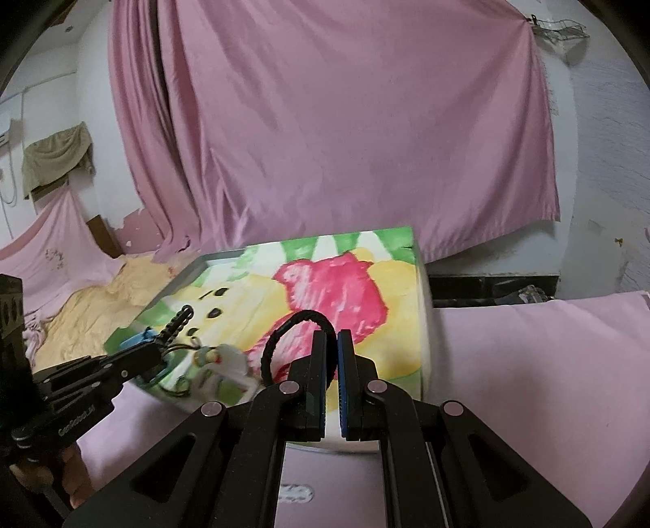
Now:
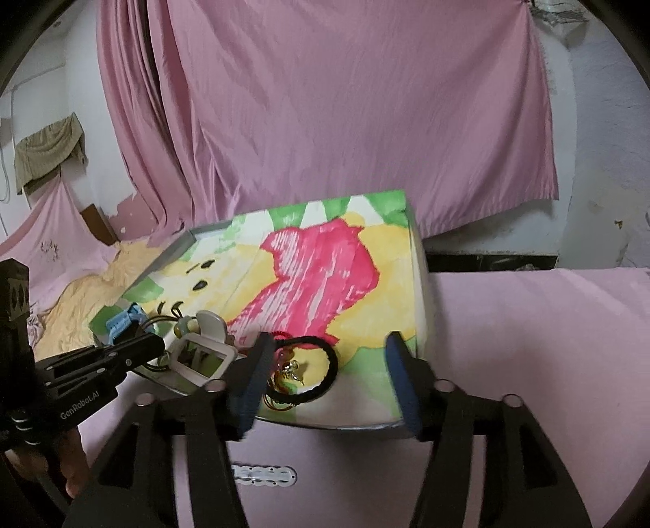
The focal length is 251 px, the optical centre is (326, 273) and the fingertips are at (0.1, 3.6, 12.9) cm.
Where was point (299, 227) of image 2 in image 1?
[311, 260]
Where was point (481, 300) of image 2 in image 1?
[481, 334]
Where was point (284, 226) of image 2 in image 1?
[296, 258]
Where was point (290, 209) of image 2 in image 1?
[302, 242]
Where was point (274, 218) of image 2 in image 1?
[286, 250]
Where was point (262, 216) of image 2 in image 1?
[274, 247]
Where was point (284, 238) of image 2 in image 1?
[297, 270]
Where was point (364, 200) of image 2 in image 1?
[373, 236]
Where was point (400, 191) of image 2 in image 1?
[408, 228]
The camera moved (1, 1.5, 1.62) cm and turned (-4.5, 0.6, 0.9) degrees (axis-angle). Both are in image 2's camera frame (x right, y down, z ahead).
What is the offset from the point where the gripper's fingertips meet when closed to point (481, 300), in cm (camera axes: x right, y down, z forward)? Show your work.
In image 1: (481, 334)
Lens distortion: too large to triangulate
Depth by eye ≈ 17.8 cm
Right of the camera ≈ 12.8 cm
Down from the camera ≈ 2.2 cm
From the fingertips = (right, down, depth) − fingertips = (12.8, 2.2, 17.8) − (0.1, 3.6, 12.9) = (12.7, -1.4, 4.9) cm
Between the fingers? no
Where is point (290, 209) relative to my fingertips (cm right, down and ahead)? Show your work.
In image 1: (302, 242)
Lens distortion: too large to triangulate
Depth by eye ≈ 31.7 cm
Right of the camera ≈ -4.8 cm
Down from the camera ≈ -8.4 cm
From the fingertips = (right, down, depth) − fingertips = (-4.8, -8.4, 31.7) − (0.1, 3.6, 12.9) = (-4.9, -12.0, 18.8) cm
Between the fingers? no
